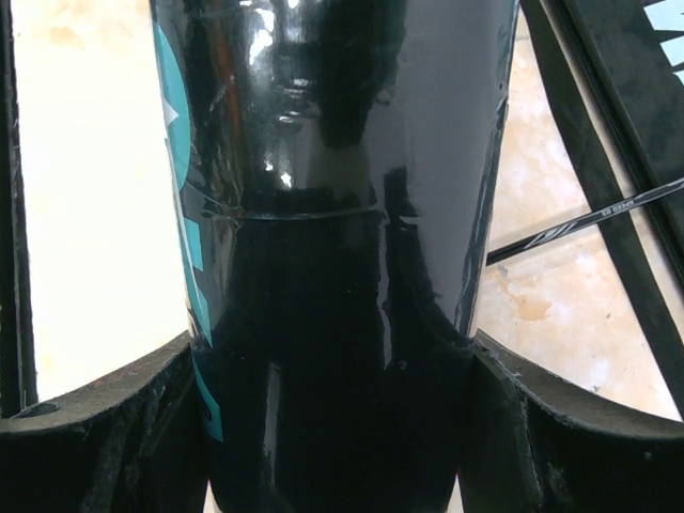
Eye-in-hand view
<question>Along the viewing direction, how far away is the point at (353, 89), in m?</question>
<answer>0.061</answer>
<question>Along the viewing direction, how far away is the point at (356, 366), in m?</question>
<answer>0.078</answer>
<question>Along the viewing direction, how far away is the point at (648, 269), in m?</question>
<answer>0.272</answer>
